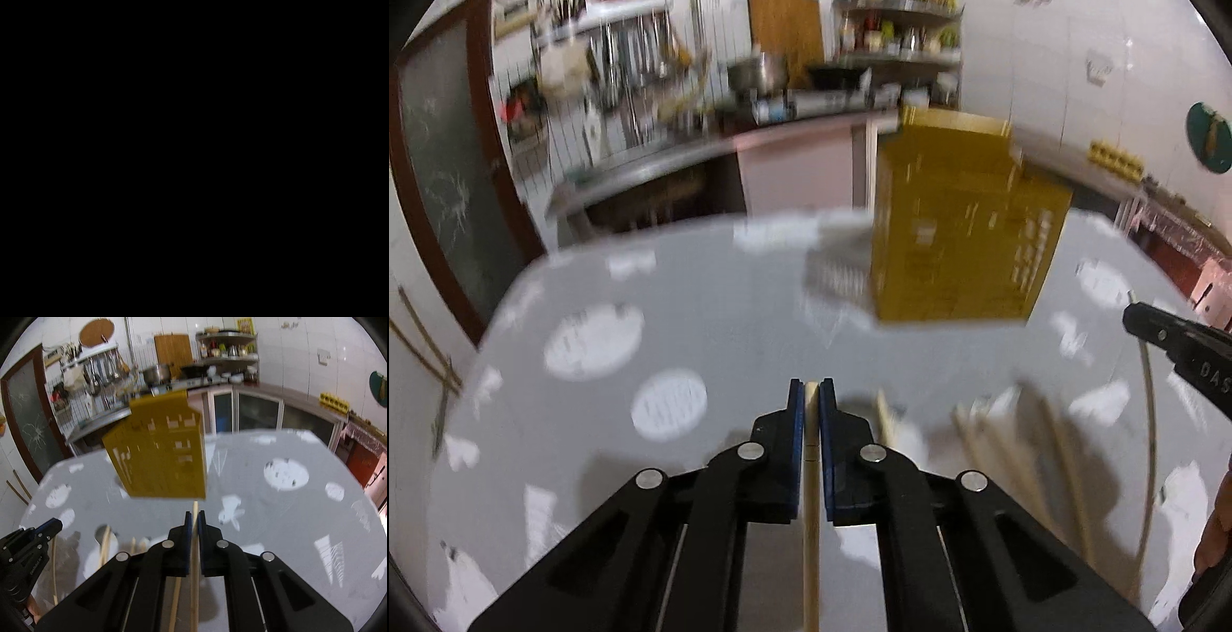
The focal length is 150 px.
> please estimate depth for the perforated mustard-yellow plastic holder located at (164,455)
20.6 cm
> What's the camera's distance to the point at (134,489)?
26.1 cm
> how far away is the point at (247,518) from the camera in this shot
21.3 cm
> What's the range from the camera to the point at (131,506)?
25.8 cm
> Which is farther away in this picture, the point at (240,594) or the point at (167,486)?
the point at (167,486)
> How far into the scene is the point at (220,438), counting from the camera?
38.8 cm
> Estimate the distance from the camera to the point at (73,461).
43.0 cm
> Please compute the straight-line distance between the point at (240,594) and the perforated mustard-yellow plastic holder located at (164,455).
19.0 cm
